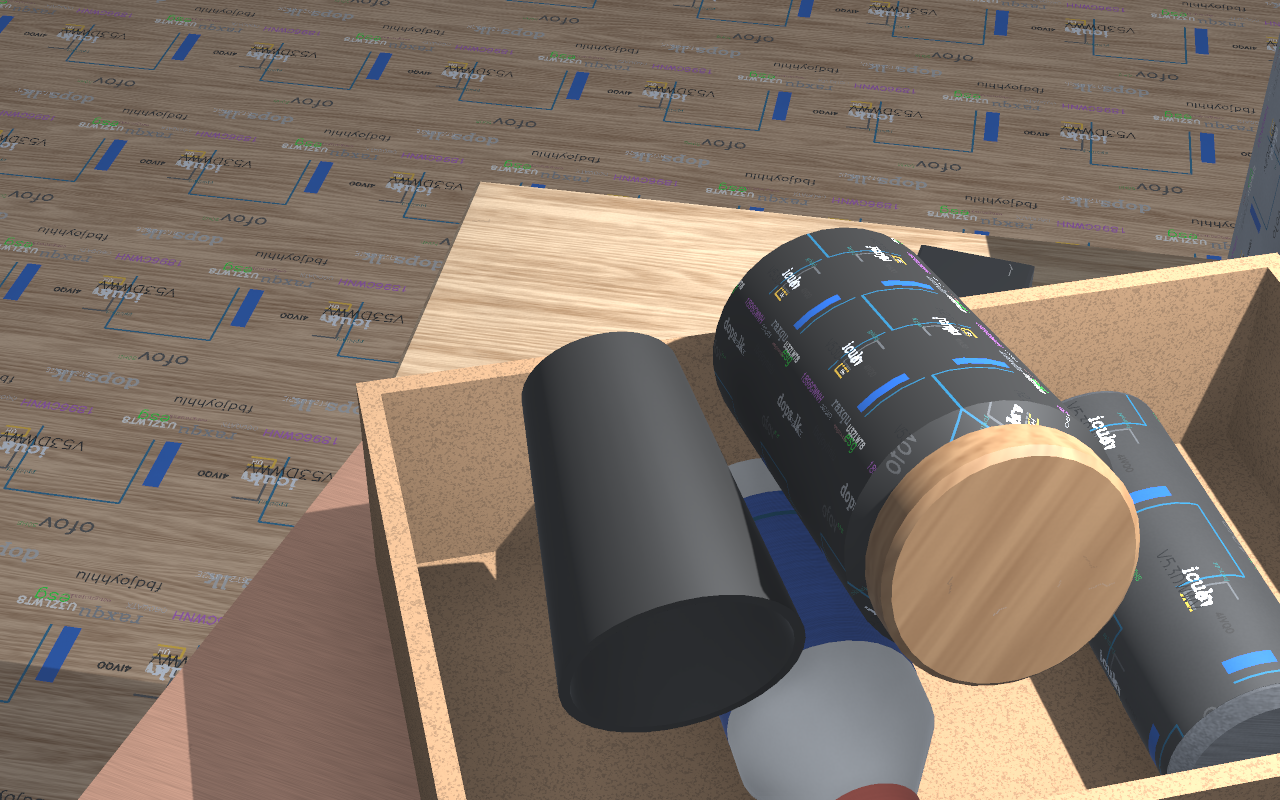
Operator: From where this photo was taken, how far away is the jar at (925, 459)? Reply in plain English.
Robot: Close to 19.0 inches.
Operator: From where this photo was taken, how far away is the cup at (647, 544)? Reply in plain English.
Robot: Close to 20.1 inches.
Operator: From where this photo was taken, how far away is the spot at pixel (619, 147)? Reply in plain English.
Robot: Close to 81.5 inches.
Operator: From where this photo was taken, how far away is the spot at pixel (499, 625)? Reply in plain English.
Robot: Close to 24.9 inches.
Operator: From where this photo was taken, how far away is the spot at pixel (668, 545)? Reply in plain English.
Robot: Close to 20.1 inches.
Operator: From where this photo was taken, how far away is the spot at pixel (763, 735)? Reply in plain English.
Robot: Close to 21.4 inches.
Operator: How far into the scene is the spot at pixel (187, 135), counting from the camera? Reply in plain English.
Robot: Approximately 82.1 inches.
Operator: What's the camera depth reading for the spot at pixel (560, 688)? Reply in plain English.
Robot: 20.4 inches, roughly.
